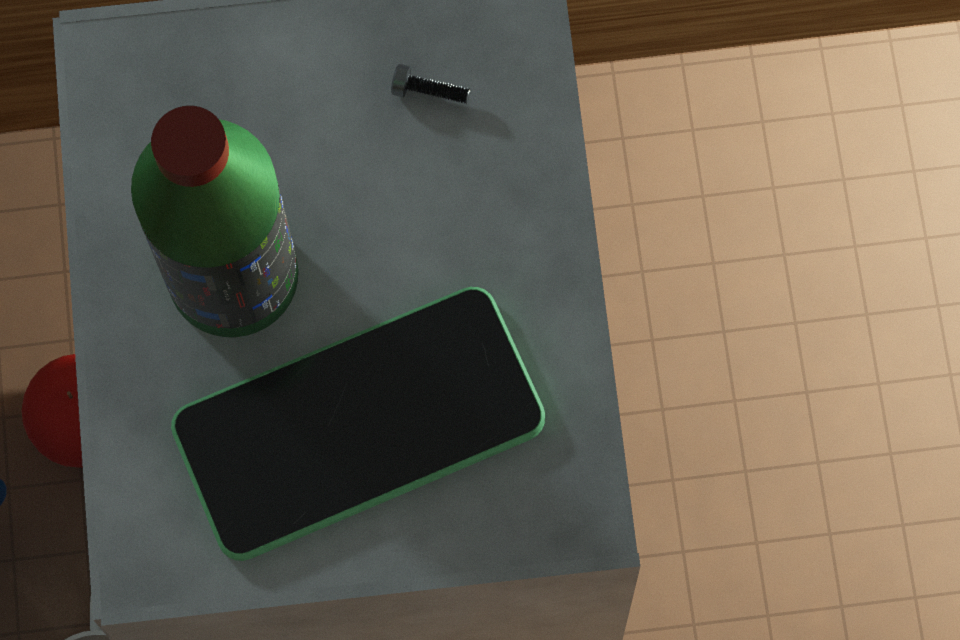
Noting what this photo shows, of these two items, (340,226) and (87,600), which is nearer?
(340,226)

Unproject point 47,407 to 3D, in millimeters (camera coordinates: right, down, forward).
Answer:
(-287, 58, 1738)

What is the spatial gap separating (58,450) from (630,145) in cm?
45.6

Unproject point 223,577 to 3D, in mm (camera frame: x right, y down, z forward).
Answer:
(-115, 115, 1173)

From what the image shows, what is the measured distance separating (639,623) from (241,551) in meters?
0.639

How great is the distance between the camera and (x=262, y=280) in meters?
1.146

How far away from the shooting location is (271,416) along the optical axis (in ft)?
3.889

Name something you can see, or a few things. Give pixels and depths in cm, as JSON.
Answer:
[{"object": "bolt", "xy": [425, 86], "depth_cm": 122.8}]

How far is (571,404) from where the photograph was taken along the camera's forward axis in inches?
47.00

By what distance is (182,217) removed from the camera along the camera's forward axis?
3.519 ft

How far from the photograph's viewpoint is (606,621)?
1.299 m

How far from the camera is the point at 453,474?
1.185 m

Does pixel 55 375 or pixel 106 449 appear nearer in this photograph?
pixel 106 449

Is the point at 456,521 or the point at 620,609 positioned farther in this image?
the point at 620,609

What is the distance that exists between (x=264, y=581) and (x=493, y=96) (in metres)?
0.254

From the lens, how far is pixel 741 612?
5.782 feet

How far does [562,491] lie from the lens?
3.879 ft
